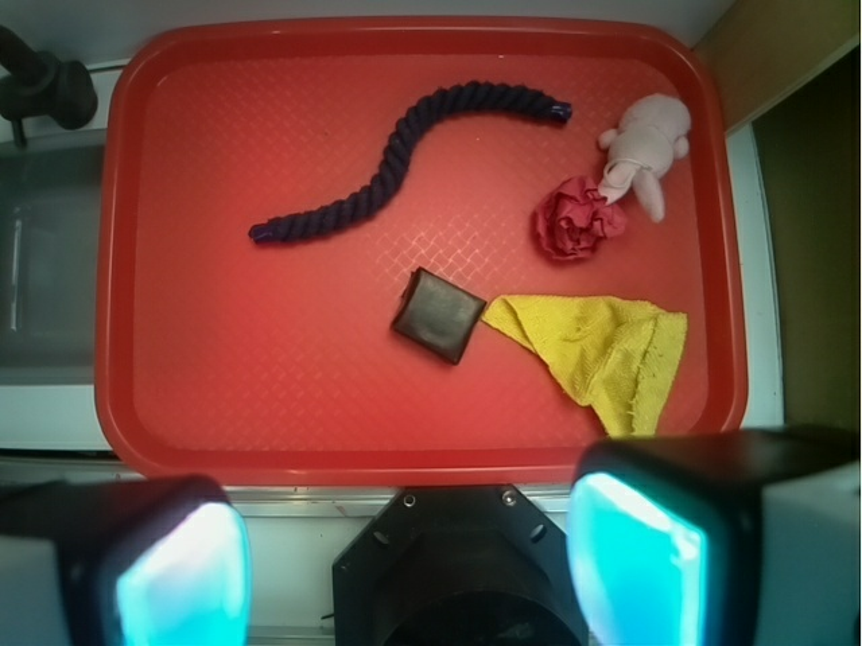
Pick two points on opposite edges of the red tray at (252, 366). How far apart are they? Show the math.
True size ≈ 39.8 cm
Opposite edges: (100, 250), (736, 250)
Size in the image = 736 − 100 = 636 px
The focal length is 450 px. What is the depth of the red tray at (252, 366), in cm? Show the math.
Depth = focal length × true size / size in the image = 450 × 39.8 / 636 = 28.2 cm
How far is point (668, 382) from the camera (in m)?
0.256
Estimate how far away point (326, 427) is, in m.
0.268
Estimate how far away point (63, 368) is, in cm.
27.0
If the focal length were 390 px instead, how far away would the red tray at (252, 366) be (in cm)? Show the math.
Depth = focal length × true size / size in the image = 390 × 39.8 / 636 = 24.4 cm
